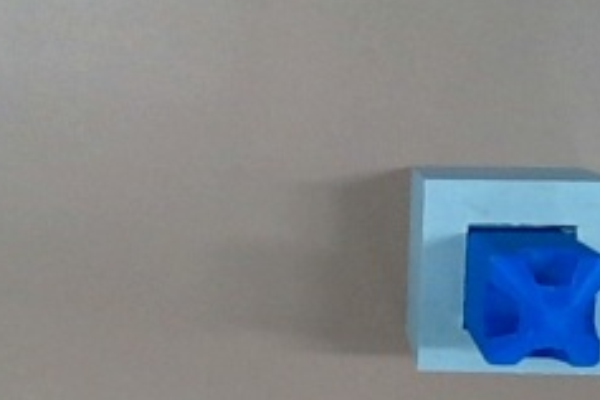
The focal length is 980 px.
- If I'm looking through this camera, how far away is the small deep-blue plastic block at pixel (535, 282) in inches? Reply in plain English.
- Looking through the camera, the small deep-blue plastic block at pixel (535, 282) is about 16.2 inches away.
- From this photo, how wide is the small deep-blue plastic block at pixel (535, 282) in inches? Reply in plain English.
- The breadth of the small deep-blue plastic block at pixel (535, 282) is about 2.2 inches.
